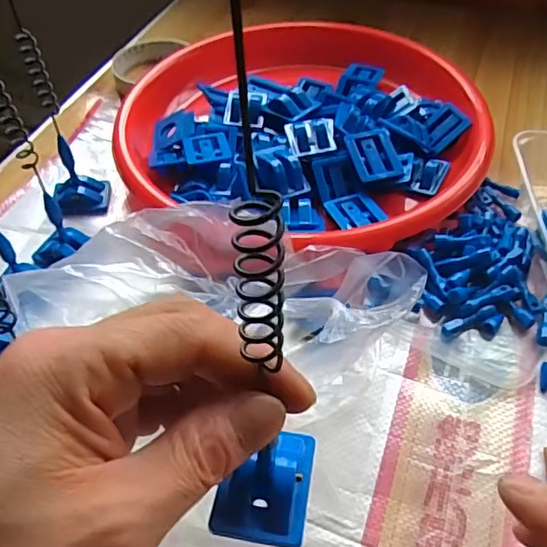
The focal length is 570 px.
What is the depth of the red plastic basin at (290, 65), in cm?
48.7
